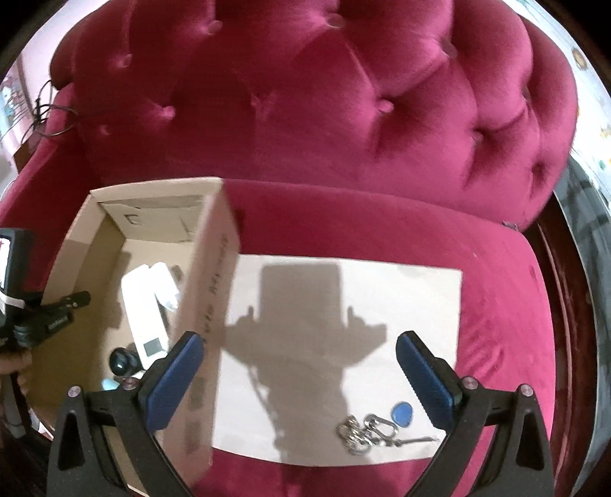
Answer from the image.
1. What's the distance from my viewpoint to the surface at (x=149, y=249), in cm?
30.7
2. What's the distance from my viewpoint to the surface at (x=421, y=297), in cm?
26.9
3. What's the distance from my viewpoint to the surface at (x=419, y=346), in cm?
8.9
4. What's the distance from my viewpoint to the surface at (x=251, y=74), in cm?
24.9
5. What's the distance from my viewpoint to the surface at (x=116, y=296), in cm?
26.7
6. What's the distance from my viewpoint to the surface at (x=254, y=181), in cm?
39.5
